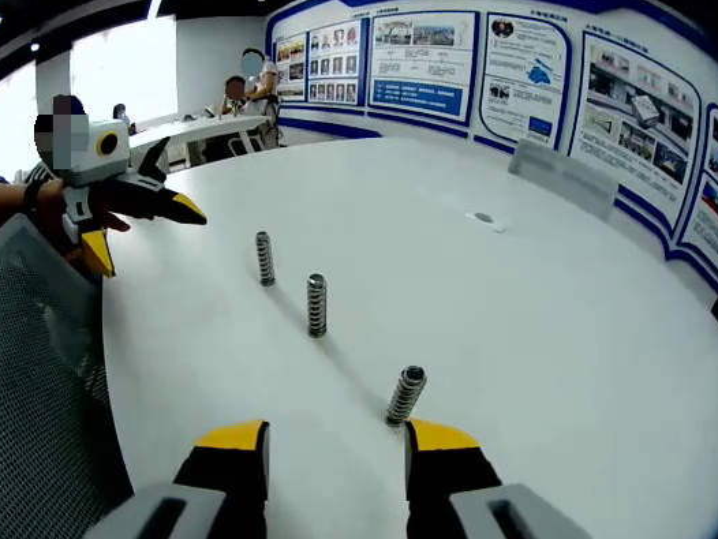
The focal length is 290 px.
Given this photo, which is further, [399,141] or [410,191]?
[399,141]

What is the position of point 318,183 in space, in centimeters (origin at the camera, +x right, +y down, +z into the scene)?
(-8.1, -17.7, 57.0)

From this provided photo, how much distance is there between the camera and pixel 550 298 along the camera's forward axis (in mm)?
320

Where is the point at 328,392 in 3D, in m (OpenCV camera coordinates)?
(-0.022, 0.091, 0.200)

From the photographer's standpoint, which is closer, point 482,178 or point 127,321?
point 127,321

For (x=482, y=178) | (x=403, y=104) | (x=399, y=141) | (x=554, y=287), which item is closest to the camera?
(x=554, y=287)

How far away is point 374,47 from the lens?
7.318ft

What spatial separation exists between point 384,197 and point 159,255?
15.60 inches

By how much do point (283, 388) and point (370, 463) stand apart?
0.09m

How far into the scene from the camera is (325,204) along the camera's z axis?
0.48m

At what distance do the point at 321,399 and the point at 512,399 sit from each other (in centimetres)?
15.8

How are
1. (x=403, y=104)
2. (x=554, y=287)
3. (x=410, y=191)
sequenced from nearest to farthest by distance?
(x=554, y=287)
(x=410, y=191)
(x=403, y=104)

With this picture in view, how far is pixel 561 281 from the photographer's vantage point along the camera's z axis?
0.36 m

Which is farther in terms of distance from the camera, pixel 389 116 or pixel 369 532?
pixel 389 116

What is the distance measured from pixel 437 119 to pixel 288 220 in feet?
7.50

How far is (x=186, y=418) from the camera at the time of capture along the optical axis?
0.16m

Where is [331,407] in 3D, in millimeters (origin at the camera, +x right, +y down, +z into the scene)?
(-19, 99, 189)

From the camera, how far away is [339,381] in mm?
208

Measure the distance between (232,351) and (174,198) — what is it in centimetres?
17.0

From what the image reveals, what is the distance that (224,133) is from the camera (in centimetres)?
184.2

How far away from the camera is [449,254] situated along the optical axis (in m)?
0.38

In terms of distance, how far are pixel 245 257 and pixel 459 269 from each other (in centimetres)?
26.8

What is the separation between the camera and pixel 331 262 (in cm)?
33.9
